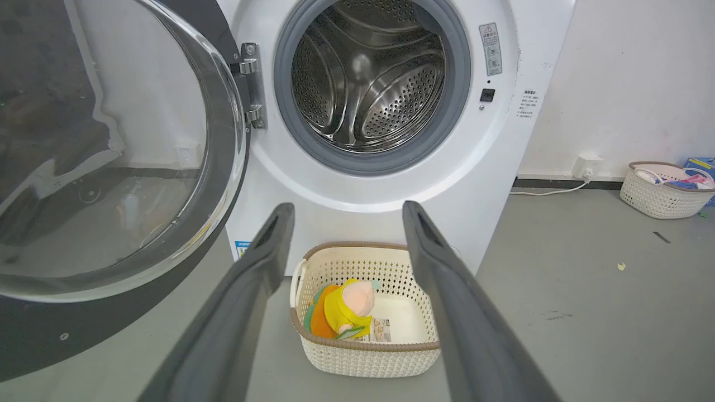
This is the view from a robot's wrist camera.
Along the viewing direction, how far away is the spot at <262, 164> in mm? about 527 mm
Judge whether the spot at <572, 119> lies more than 2000 mm away from the camera. nope
What's the distance from my viewpoint to the spot at <144, 225> in mm? about 332 mm
Depth-wise, which is further back, the spot at <144, 333> or the spot at <622, 199>? the spot at <622, 199>
